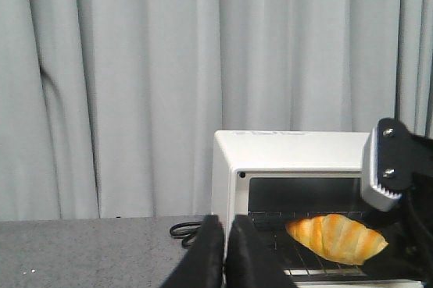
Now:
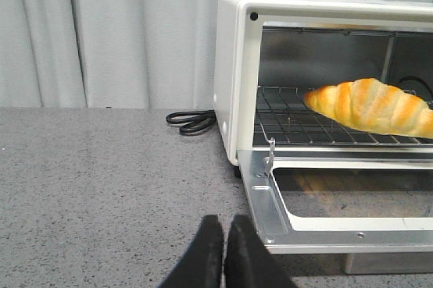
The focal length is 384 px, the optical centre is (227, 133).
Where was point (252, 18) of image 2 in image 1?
[241, 176]
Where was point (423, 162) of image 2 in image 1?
[385, 283]
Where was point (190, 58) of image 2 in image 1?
[190, 171]
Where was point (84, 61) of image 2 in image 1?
[99, 178]
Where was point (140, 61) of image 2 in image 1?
[147, 176]
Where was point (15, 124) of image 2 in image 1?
[39, 241]
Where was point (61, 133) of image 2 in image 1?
[79, 250]
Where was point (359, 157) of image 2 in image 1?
[332, 280]
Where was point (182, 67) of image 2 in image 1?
[183, 179]
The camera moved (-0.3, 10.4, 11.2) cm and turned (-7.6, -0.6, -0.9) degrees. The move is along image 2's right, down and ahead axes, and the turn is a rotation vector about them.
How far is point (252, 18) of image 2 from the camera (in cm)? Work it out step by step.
In image 1: (241, 176)
Lens distortion: small
Corrected for the turn = (241, 176) rotated by (7.6, 0.6, 0.9) degrees = (245, 125)
Disparity in y = 125 - 18 = 107 px
Pixels from centre = 125 - 133 = -8 px
Depth = (focal length * move down - pixels from centre * move ahead) / disparity = (384 * 10.4 - (-8) * 11.2) / 107 = (3993.6 - (-89.6)) / 107 = 4083.2 / 107 = 38.2 cm
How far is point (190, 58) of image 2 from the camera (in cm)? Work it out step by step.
In image 1: (190, 171)
Lens distortion: small
Corrected for the turn = (190, 171) rotated by (7.6, 0.6, 0.9) degrees = (194, 119)
Disparity in y = 119 - 58 = 61 px
Pixels from centre = 119 - 133 = -14 px
Depth = (focal length * move down - pixels from centre * move ahead) / disparity = (384 * 10.4 - (-14) * 11.2) / 61 = (3993.6 - (-156.8)) / 61 = 4150.4 / 61 = 68.0 cm
